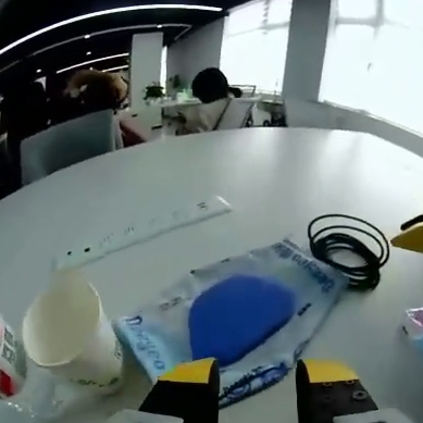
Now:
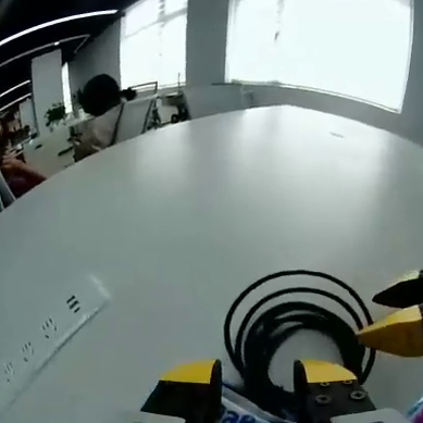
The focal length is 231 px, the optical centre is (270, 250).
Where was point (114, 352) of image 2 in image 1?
[230, 232]
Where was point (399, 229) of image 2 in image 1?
out of view
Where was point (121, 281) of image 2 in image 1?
[241, 202]
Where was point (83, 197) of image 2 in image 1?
[202, 156]
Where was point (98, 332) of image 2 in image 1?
[219, 221]
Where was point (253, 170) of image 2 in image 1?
[336, 171]
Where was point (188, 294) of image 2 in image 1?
[287, 217]
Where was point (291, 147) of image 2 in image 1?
[366, 164]
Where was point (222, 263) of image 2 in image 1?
[310, 209]
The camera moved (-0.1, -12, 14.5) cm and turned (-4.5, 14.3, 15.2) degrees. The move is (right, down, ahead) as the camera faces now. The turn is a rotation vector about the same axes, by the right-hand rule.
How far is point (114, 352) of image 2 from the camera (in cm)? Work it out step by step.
In image 1: (230, 232)
Lens distortion: too large to triangulate
Estimated depth ≈ 16.2 cm
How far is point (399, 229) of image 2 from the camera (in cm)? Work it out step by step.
In image 1: out of view, so can't triangulate
Estimated depth ≈ 30.0 cm
